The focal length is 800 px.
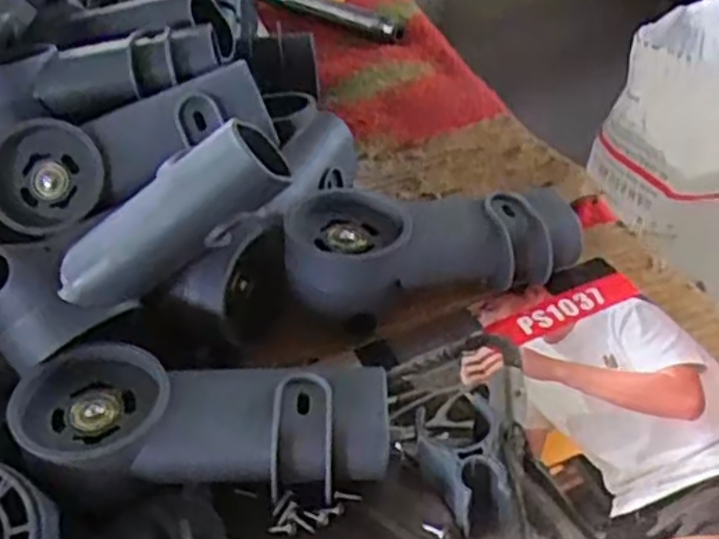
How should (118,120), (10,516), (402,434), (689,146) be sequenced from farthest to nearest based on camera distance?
(689,146) → (118,120) → (402,434) → (10,516)

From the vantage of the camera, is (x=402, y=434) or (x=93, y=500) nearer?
(x=93, y=500)

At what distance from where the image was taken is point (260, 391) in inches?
14.24

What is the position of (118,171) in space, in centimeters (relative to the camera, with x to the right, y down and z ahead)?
(-13.9, -5.7, 47.0)

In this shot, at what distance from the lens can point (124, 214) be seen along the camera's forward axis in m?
0.367

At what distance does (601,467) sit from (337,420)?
123 millimetres

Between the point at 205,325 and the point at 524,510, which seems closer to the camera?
the point at 524,510

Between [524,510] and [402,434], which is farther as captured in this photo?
[402,434]

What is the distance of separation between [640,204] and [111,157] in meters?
0.757

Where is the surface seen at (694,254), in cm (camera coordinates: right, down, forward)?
(42.6, -1.9, 100.8)

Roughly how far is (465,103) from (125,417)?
391mm

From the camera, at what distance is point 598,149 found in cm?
109.6

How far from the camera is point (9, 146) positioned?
0.467 m

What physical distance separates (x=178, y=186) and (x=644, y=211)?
0.805 m

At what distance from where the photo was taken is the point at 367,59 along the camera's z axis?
2.291 ft

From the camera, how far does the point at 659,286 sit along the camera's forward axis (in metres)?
0.444

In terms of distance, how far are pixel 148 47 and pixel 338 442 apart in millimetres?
276

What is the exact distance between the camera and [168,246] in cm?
37.1

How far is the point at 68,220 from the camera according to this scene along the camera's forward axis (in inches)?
18.28

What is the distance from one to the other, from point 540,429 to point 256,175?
17.9 centimetres

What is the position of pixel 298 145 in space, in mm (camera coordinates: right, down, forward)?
(-36, -74, 481)

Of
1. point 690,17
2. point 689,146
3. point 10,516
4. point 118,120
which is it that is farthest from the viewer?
point 690,17

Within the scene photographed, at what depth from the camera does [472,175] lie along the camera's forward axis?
1.795ft
